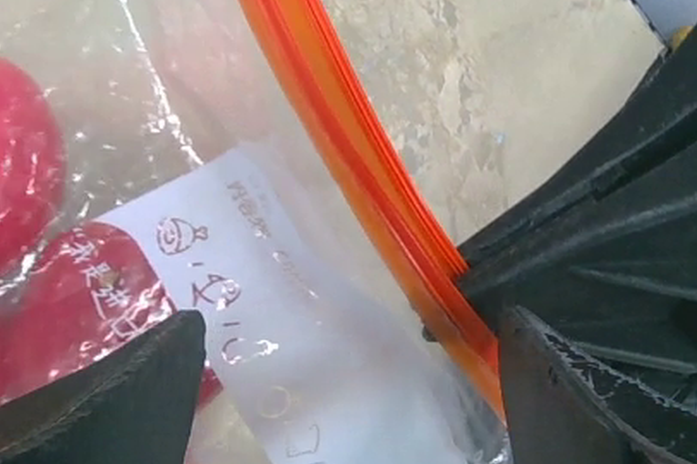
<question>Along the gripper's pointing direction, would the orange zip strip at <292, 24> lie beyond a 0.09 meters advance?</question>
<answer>No.</answer>
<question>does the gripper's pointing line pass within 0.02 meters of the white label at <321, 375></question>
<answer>No.</answer>
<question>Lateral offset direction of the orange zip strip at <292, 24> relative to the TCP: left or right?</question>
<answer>left</answer>
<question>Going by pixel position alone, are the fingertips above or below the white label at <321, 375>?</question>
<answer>Above.</answer>
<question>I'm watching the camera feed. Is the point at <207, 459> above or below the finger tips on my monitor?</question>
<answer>Below.</answer>
